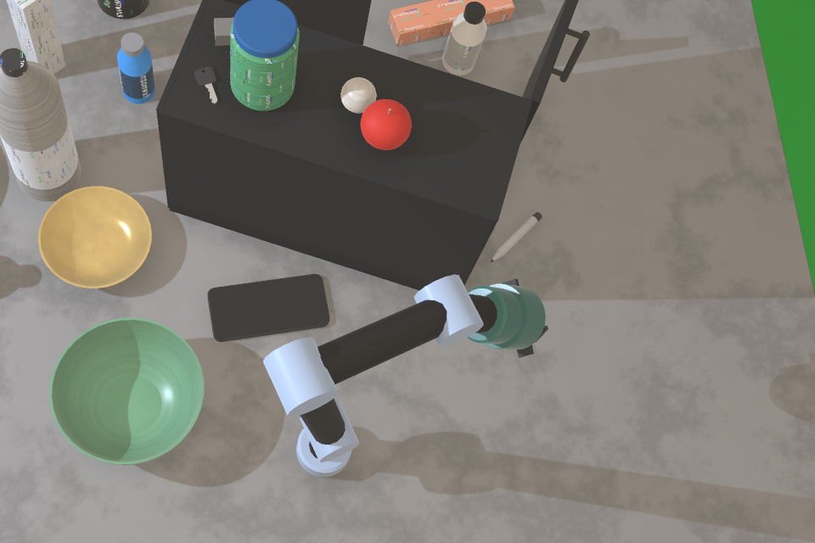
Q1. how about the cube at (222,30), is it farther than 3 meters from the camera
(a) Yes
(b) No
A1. b

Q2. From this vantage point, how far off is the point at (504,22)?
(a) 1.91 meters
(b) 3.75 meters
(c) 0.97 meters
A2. a

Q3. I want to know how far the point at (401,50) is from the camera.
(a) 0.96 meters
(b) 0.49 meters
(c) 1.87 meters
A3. c

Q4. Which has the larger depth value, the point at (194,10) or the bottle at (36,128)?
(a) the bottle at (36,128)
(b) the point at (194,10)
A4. b

